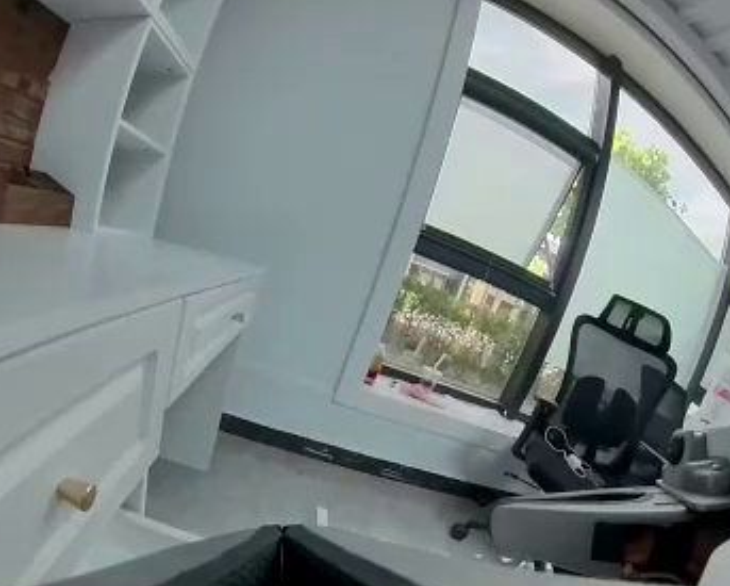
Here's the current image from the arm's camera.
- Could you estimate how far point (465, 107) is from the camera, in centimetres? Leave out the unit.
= 161.9
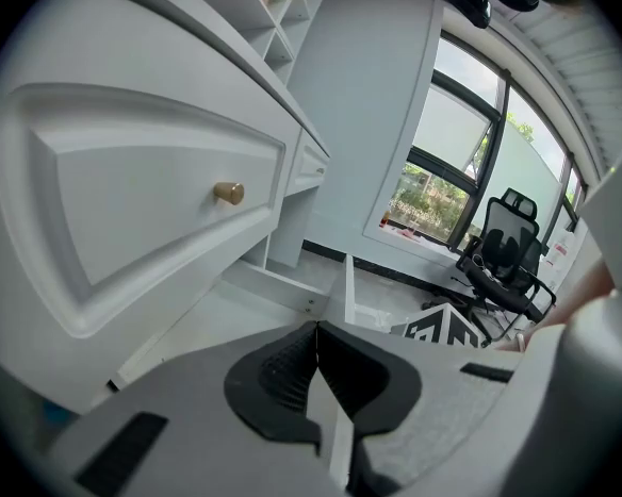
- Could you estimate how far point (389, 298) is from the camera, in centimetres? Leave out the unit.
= 111.1
